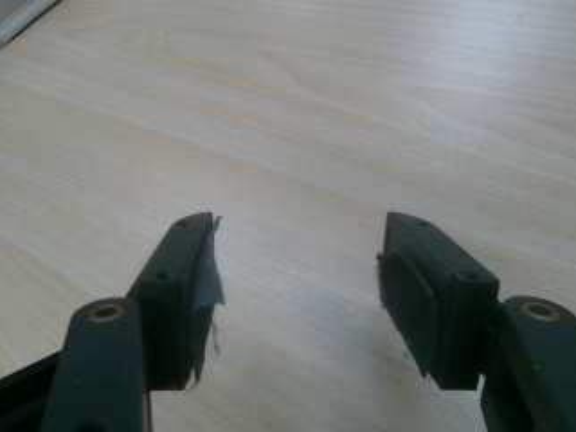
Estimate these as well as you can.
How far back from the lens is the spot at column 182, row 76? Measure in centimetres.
21cm

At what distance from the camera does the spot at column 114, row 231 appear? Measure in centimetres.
16cm

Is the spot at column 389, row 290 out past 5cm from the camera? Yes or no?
yes

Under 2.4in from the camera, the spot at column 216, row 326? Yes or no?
no

